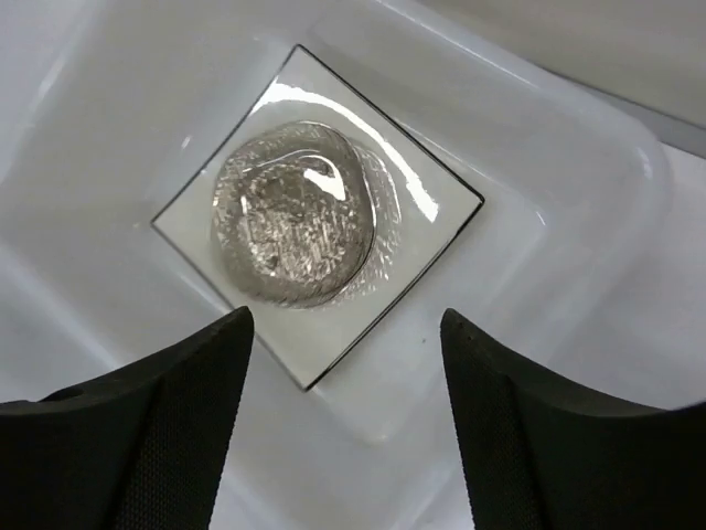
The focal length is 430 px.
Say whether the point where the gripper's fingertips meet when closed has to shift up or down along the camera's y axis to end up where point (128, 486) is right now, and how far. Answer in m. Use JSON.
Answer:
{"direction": "down", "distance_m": 0.018}

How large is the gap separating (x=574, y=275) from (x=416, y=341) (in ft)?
0.515

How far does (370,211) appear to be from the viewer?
1.177 ft

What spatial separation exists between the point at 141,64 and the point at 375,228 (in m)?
0.231

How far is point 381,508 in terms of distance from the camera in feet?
0.882

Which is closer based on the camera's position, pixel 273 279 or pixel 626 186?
pixel 626 186

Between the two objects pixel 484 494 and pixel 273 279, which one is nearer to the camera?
pixel 484 494

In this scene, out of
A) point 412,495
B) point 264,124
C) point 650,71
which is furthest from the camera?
point 264,124

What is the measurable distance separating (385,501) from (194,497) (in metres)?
0.207

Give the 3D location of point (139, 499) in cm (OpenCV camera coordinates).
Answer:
(-3.9, 4.1, 7.5)

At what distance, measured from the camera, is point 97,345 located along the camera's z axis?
0.295 meters

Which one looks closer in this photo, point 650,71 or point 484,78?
point 484,78

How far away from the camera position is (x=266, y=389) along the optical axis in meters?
0.375

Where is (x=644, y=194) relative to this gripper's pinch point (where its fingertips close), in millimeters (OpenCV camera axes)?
(151, -54, 72)

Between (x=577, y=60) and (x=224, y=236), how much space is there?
1.073ft

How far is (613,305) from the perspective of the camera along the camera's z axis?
1.104 ft

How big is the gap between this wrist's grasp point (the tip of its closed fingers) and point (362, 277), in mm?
215

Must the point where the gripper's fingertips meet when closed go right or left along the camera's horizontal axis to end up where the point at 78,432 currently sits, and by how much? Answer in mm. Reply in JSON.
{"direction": "left", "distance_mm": 33}

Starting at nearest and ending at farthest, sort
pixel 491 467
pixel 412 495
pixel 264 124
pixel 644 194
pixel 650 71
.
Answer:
pixel 491 467, pixel 644 194, pixel 412 495, pixel 650 71, pixel 264 124

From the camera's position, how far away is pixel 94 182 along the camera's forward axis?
1.231ft

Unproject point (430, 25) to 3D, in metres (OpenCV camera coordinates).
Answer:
(0.040, -0.138, 0.252)

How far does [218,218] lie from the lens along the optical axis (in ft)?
1.280

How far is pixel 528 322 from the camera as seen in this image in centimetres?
24.6

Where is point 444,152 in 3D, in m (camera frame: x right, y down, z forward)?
(0.067, -0.090, 0.357)

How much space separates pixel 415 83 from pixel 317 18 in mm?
91

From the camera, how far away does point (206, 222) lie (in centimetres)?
39.8

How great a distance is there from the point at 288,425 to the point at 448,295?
0.548 ft
